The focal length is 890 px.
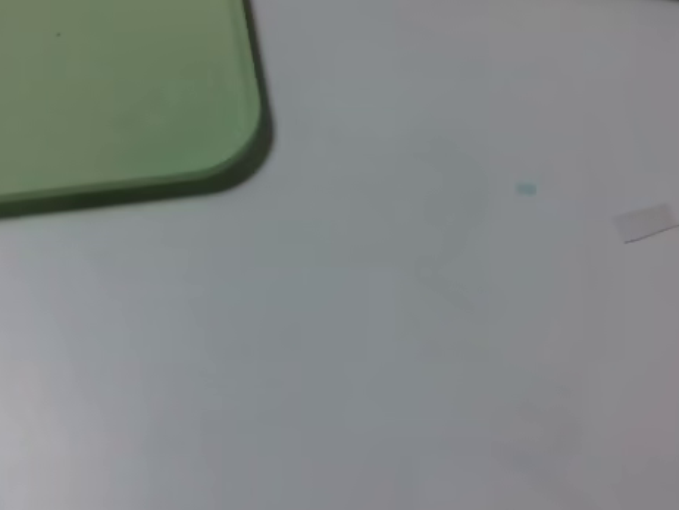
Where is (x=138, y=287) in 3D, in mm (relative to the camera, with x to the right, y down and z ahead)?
(-78, 13, 345)

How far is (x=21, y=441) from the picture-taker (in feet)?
1.042

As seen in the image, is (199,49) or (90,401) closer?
(90,401)

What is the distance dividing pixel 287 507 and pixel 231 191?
0.127 metres

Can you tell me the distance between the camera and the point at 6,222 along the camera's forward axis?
1.147 feet

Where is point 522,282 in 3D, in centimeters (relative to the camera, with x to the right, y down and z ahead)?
(7.3, 1.1, 36.3)

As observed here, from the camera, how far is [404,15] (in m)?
0.410

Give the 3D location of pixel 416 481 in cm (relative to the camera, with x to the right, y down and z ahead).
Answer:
(2.8, 8.2, 32.8)

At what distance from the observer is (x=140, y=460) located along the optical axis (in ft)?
1.049

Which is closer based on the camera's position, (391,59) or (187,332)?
(187,332)

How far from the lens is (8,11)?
1.242 ft

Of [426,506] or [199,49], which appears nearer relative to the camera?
[426,506]

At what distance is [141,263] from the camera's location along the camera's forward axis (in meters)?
0.349

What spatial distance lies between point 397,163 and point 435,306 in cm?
6.5

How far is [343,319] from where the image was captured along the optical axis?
1.145 feet

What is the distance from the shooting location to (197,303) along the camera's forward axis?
13.59 inches

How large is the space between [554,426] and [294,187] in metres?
0.138

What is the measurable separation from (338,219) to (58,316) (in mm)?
117

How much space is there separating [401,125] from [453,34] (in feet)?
0.181

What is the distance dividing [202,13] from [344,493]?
21.3 centimetres

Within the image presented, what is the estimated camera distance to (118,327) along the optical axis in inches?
13.31
